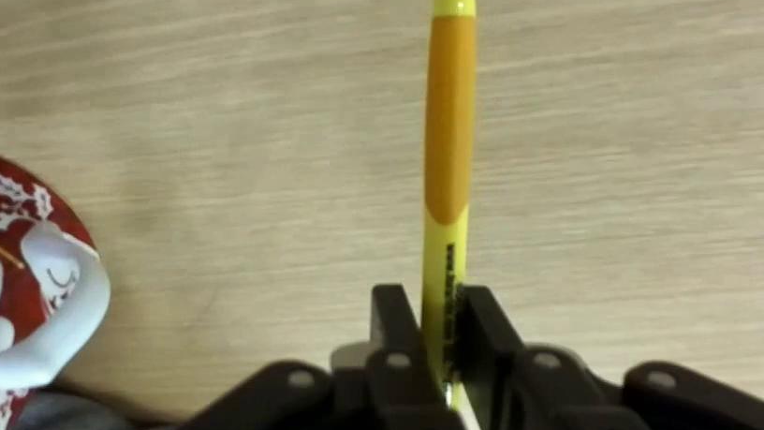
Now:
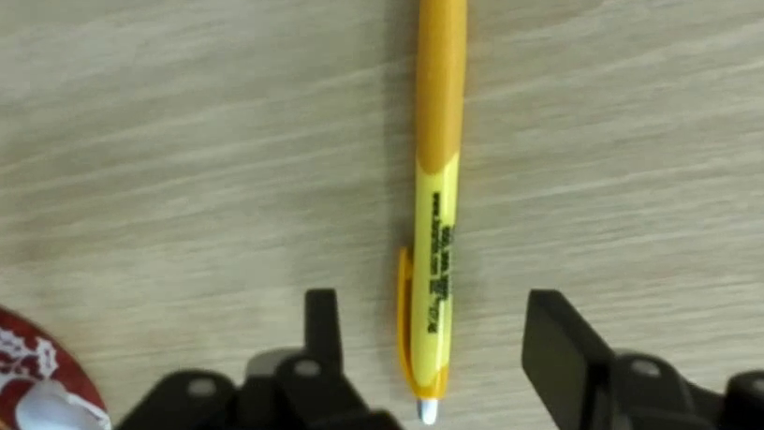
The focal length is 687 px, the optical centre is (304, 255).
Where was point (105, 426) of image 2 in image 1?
[94, 260]
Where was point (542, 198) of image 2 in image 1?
hidden
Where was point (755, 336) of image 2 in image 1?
[628, 197]
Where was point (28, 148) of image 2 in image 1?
[19, 14]
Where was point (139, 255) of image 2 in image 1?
[121, 114]
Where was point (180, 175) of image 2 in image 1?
[155, 44]
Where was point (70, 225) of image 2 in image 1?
[59, 85]
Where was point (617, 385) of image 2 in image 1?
on the gripper
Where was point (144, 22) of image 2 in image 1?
out of view
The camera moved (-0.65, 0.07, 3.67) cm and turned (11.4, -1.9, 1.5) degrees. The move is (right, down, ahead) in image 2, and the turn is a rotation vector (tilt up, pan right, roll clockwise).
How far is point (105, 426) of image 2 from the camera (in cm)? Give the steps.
In image 1: (94, 260)
Lens distortion: small
Corrected for the turn = (94, 260) rotated by (-11.4, 1.9, -1.5) degrees = (116, 403)
Disparity in y = 403 - 426 = -23 px
Pixels from centre = 403 - 255 = 148 px
Depth = (focal length * move down - pixels from centre * move ahead) / disparity = (687 * 0.07 - 148 * 3.67) / (-23) = (48.09 - 543.16) / (-23) = -495.07 / (-23) = 21.5 cm
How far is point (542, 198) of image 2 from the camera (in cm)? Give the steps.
In image 1: hidden, so can't triangulate
Estimated depth ~ 17.0 cm
